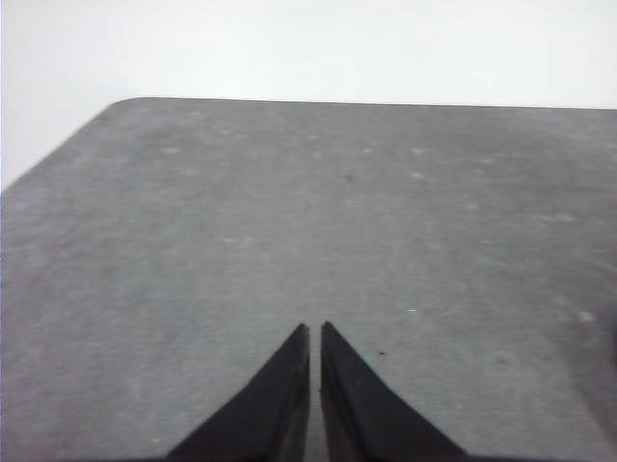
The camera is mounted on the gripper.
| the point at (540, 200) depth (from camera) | 44.8 centimeters |
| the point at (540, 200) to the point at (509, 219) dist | 6.1 centimeters |
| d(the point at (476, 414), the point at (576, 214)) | 27.6 centimeters |
